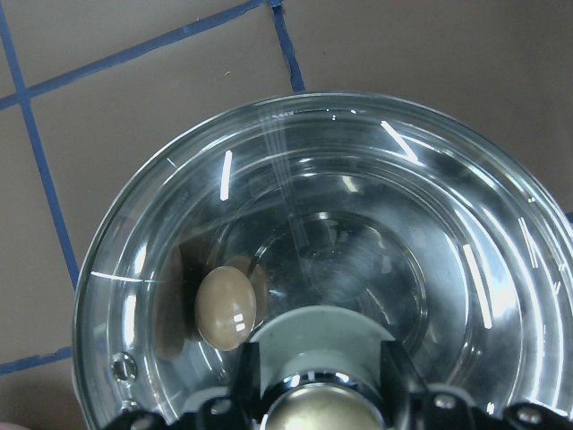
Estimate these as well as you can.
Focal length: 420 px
Query: closest to cam between point (367, 382) and point (61, 326)? Reply in plain English.
Result: The closer one is point (367, 382).
Query: Distance of point (89, 382) relative to point (136, 88)? Reply in plain English.
Result: Roughly 25.1 cm in a straight line.
Query: How far does point (232, 90) lie from the point of view of this shot? Reply in plain English.
Result: Its depth is about 34.9 cm.
Query: How much farther off is point (136, 88) than point (508, 172)? Reply in plain English.
Result: My estimate is 17.2 cm.
Query: Tell me how far into the scene point (153, 199) sits, measured from the camera. Reply in plain English.
Result: I'd estimate 21.1 cm.
Query: the depth at point (89, 382)? Reply in plain English.
Result: Roughly 20.5 cm.
Query: In the actual world, point (508, 172) is how far from point (367, 382)? Reply in plain English.
Result: My estimate is 11.8 cm.
